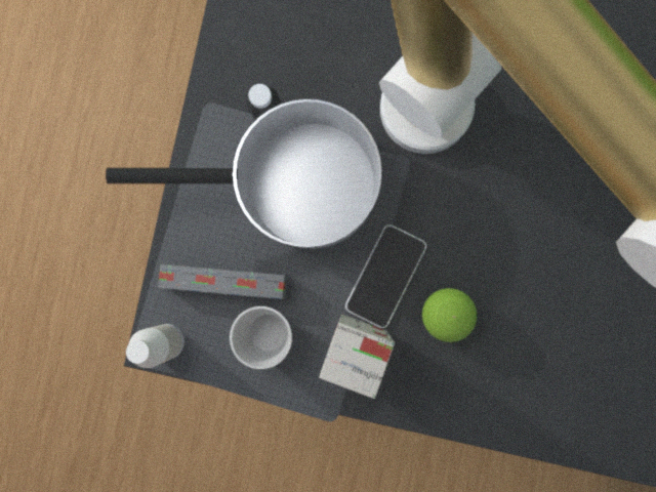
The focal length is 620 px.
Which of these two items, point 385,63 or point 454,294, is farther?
point 385,63

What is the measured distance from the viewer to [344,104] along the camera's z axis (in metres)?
0.957

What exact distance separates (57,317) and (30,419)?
0.301 metres

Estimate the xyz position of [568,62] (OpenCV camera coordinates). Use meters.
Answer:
(0.188, -0.144, 0.487)

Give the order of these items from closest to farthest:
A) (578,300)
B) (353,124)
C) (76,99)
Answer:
(353,124), (578,300), (76,99)

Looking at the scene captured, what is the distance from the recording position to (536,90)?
20.30 inches

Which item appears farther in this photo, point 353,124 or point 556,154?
point 556,154

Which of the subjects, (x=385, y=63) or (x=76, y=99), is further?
(x=76, y=99)

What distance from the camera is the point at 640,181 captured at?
1.694ft

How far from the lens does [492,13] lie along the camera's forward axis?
489 millimetres

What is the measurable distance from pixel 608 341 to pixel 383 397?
343 mm

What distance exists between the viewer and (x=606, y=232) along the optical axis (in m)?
0.933

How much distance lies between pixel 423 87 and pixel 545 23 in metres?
0.269

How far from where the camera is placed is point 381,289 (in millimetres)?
933

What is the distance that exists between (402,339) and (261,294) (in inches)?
8.73

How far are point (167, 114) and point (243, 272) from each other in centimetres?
105.2

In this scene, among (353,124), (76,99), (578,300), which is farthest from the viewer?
(76,99)

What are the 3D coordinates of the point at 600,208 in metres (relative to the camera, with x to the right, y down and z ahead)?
(0.408, -0.056, 0.935)

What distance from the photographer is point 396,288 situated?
3.058 ft

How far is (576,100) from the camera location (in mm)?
500

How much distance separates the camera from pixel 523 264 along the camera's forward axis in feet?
3.068

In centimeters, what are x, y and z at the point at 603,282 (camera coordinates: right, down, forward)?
(41.1, 5.4, 92.9)

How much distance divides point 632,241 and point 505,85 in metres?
0.468
